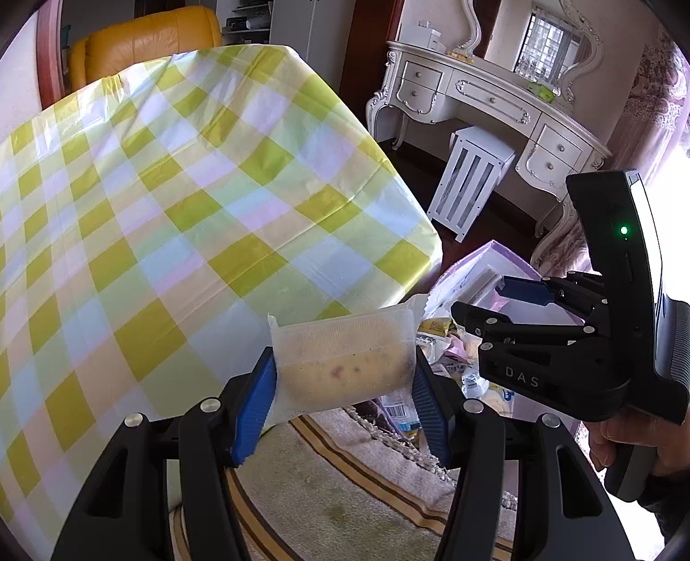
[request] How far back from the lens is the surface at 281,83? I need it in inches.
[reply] Approx. 11.4 in
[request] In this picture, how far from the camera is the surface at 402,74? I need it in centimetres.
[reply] Approx. 107.8 cm
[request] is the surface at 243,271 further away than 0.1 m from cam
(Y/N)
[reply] Y
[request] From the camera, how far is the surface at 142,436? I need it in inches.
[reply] Approx. 2.1 in
